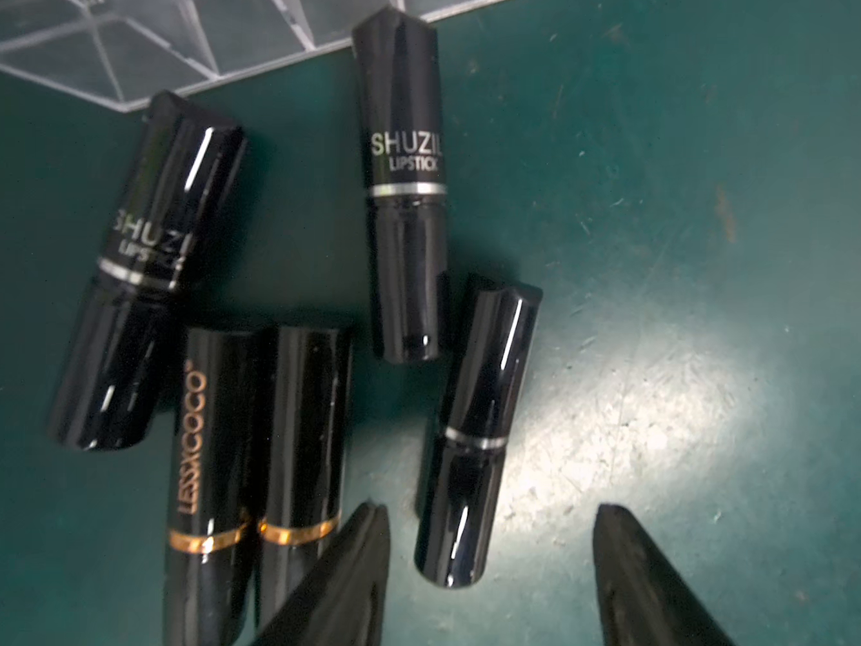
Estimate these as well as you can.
- gap fingertips the slimmest black lipstick at column 476, row 420: 2.3 cm
